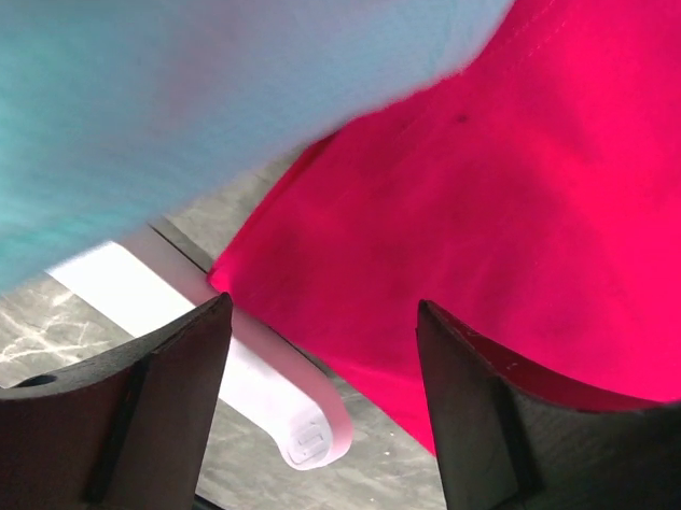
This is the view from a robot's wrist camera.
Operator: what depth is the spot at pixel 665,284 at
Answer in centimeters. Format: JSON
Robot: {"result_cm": 14.7}
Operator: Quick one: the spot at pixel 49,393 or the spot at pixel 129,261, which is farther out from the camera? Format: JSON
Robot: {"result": "spot at pixel 129,261"}
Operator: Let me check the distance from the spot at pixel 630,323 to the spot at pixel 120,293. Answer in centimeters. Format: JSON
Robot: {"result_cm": 18.7}
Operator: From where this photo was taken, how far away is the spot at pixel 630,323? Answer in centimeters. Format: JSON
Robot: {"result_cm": 15.7}
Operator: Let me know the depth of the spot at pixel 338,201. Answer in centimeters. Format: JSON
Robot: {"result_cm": 14.2}
